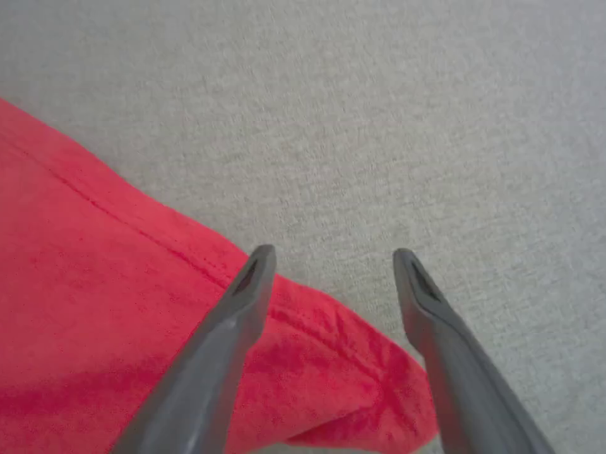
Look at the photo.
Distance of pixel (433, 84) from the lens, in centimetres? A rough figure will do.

17 cm

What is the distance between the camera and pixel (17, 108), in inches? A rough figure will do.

6 in

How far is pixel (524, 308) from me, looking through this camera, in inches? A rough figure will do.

5 in

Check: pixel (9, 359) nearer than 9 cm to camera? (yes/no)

No

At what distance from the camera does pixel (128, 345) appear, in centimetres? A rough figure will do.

13 cm

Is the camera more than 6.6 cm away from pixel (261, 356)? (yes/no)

Yes

